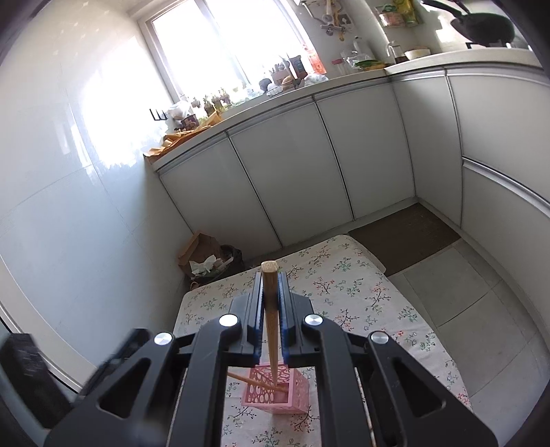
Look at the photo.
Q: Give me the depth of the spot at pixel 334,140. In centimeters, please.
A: 84.7 cm
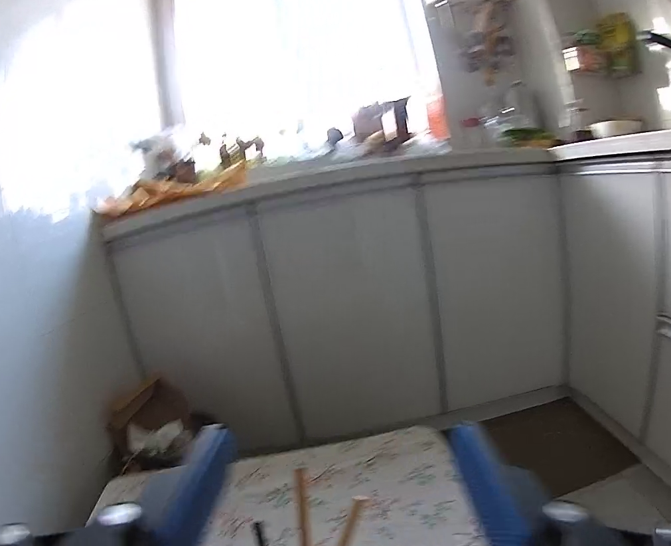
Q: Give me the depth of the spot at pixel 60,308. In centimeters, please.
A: 70.6 cm
